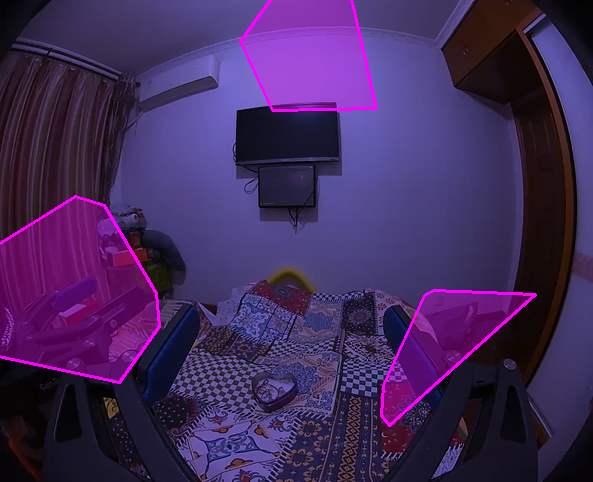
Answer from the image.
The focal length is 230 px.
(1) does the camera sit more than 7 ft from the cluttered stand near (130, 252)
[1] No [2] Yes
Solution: [1]
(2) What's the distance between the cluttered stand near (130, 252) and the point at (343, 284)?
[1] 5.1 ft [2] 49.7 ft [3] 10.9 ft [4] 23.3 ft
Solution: [1]
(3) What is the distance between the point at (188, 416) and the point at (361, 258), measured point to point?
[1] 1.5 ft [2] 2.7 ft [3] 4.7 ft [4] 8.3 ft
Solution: [3]
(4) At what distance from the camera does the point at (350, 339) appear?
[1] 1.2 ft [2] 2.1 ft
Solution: [2]
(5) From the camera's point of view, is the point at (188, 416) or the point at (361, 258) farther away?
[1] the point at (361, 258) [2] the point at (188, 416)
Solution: [1]
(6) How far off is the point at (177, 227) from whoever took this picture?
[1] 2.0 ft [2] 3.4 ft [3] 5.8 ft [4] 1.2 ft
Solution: [3]
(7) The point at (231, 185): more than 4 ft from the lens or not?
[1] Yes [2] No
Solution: [1]
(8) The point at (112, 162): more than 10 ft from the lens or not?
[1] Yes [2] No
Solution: [2]
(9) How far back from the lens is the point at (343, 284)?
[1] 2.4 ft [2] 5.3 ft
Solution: [2]
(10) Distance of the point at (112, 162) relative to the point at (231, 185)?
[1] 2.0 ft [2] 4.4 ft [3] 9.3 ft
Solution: [2]
